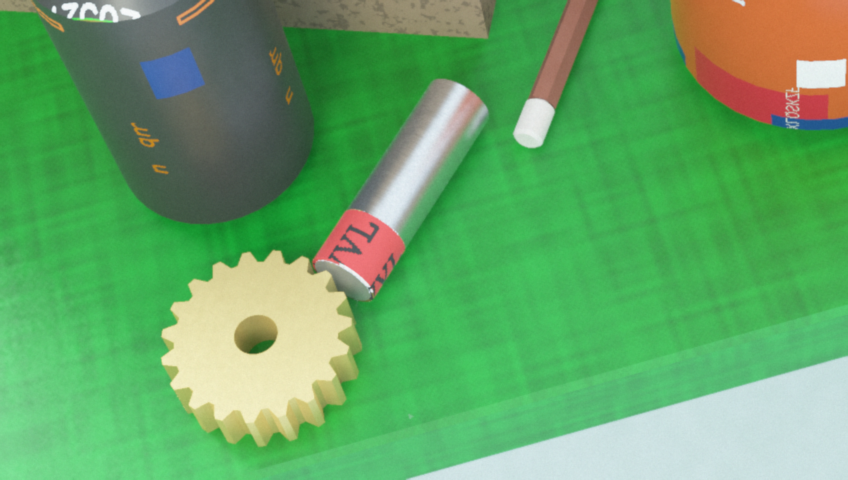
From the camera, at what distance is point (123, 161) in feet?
1.931

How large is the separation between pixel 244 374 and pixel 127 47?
10.0cm

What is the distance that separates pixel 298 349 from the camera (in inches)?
22.26

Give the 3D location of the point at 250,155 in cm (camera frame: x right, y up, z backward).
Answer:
(-5.1, 2.5, -58.3)

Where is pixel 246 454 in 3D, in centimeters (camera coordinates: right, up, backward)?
(-5.1, -6.1, -56.8)

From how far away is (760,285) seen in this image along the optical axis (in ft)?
1.872

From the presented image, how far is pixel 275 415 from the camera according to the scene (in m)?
0.556

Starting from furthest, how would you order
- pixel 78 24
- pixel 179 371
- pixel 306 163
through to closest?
pixel 306 163
pixel 179 371
pixel 78 24

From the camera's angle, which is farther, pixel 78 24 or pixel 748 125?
pixel 748 125

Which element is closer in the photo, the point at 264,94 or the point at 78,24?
the point at 78,24

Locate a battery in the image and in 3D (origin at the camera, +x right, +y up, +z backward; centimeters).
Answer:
(402, 189), at (-0.6, 1.5, -58.3)

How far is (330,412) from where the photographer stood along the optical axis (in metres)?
0.571

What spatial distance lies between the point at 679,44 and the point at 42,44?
0.212 m

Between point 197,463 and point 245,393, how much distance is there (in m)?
0.027

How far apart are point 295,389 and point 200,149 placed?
7.5 cm

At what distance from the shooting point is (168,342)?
57.6 cm

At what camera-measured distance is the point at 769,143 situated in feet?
1.952

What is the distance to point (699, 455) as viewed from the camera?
1.221 meters
